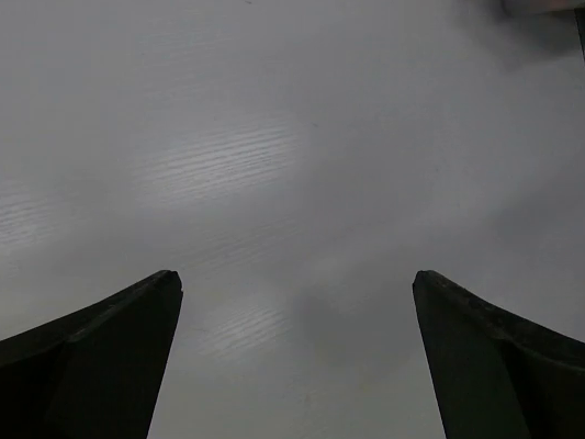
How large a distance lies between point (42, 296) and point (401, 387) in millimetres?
303

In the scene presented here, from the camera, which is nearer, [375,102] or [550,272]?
[375,102]

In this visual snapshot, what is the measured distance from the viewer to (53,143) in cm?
27.7

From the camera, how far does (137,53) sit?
30.1cm

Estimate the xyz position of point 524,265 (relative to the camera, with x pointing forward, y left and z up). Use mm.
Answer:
(473, -264, -52)

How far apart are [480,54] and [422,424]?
38.5cm

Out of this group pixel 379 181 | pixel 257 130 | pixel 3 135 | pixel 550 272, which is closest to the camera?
pixel 3 135

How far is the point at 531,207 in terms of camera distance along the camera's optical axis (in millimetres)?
482

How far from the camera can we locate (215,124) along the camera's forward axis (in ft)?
1.06

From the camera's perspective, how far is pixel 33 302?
0.27 meters

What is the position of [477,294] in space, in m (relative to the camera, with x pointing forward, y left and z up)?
(0.438, -0.195, -0.079)

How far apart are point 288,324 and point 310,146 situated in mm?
146

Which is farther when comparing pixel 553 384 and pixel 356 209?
pixel 356 209

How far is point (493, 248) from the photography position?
1.482 ft

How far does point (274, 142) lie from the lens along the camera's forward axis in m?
0.34

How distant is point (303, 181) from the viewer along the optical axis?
35.3 cm

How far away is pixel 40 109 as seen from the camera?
0.901 feet

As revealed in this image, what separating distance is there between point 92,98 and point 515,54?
1.452 feet

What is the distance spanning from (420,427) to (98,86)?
39.7cm

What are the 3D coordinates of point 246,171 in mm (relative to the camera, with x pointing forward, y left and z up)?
(332, 35, 36)

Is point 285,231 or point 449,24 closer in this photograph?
point 285,231

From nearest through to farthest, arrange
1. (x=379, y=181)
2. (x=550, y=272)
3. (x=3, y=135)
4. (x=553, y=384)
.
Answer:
(x=553, y=384) < (x=3, y=135) < (x=379, y=181) < (x=550, y=272)

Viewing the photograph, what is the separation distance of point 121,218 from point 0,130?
0.09 m
